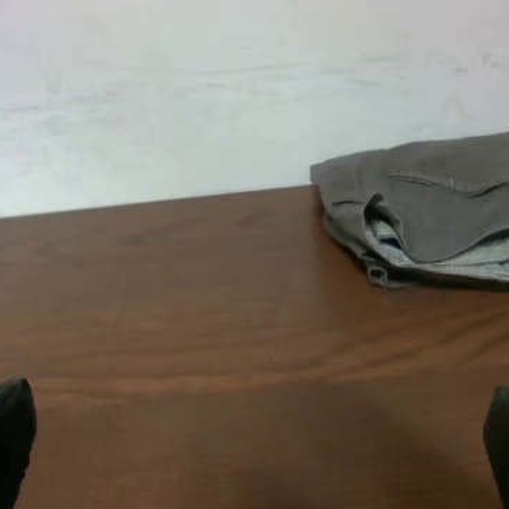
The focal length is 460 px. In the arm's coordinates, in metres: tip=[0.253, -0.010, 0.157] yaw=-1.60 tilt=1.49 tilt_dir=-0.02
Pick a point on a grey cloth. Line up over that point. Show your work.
Grey cloth: at (451, 207)
Spot straight below the gripper: below the picture
Offset right in the picture ≈ 0.166 m
Offset up in the picture ≈ 0.340 m
Picture right, in the arm's axes = (cos(yaw), sin(yaw)) = (cos(-1.60), sin(-1.60)) = (-0.029, -1.000)
Picture up, in the arm's axes = (-sin(yaw), cos(yaw)) = (1.000, -0.029)
Move = offset right · picture right + offset up · picture up = 0.166 · (-0.029, -1.000) + 0.340 · (1.000, -0.029) = (0.335, -0.176) m
New position = tip + move = (0.253, -0.010) + (0.335, -0.176) = (0.588, -0.186) m
Length of the move = √(0.335² + (-0.176)²) = 0.378 m
Lined up to begin with (within 0.02 m)? 0.378 ≥ 0.02, so no
